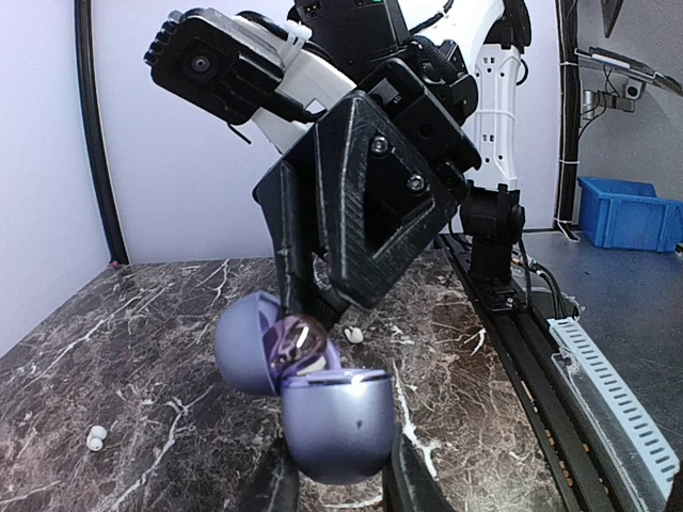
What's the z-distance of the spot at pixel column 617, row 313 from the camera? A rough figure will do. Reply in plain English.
The spot at pixel column 617, row 313 sits 39 centimeters from the camera.
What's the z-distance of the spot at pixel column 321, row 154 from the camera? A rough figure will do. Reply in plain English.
The spot at pixel column 321, row 154 sits 13 centimeters from the camera.
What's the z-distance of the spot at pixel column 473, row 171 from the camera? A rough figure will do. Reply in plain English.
The spot at pixel column 473, row 171 sits 45 centimeters from the camera.
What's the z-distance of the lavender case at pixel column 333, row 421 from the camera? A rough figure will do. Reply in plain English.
The lavender case at pixel column 333, row 421 sits 7 centimeters from the camera.
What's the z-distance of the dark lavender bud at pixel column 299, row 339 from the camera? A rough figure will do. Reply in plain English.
The dark lavender bud at pixel column 299, row 339 sits 8 centimeters from the camera.
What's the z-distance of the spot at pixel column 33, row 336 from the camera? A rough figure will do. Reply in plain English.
The spot at pixel column 33, row 336 sits 45 centimeters from the camera.
